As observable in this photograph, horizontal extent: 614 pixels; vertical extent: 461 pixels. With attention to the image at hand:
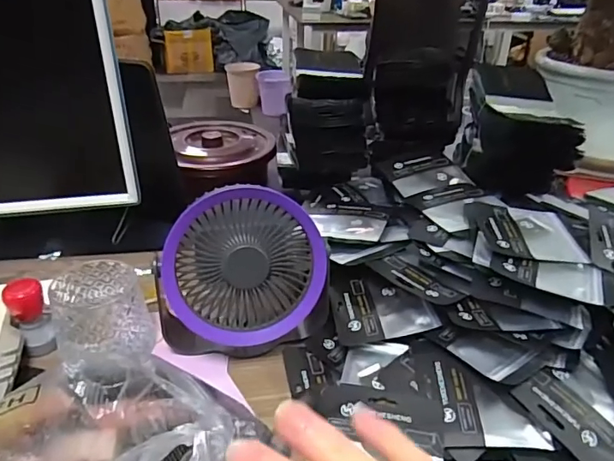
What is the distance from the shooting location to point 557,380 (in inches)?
16.74

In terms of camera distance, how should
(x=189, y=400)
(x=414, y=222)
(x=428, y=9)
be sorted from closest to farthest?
1. (x=189, y=400)
2. (x=414, y=222)
3. (x=428, y=9)

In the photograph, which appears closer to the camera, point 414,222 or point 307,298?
point 307,298

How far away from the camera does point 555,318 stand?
0.45 metres

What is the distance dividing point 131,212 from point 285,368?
1.122 ft

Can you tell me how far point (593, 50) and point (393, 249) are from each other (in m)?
0.57

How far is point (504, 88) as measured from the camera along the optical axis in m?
0.73

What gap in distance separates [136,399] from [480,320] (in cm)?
30.3

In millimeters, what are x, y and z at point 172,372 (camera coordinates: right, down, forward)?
(-94, 99, 348)

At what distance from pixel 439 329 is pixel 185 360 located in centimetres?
24.9

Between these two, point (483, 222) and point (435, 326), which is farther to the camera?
point (483, 222)

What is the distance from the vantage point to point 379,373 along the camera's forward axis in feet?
1.47

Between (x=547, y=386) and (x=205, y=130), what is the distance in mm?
643

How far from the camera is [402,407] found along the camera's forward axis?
417mm

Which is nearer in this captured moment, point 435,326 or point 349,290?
point 435,326

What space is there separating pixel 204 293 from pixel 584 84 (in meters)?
0.68

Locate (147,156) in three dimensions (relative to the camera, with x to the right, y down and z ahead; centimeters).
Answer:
(-19.9, -9.3, 62.0)

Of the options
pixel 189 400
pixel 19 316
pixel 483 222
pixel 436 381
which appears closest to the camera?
pixel 189 400

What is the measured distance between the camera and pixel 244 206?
0.46 m

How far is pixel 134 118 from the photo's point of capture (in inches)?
23.08

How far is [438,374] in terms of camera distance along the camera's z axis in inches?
17.19

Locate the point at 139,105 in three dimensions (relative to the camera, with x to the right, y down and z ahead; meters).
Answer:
(-0.195, -0.145, 0.576)

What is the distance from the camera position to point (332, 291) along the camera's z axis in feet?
1.74
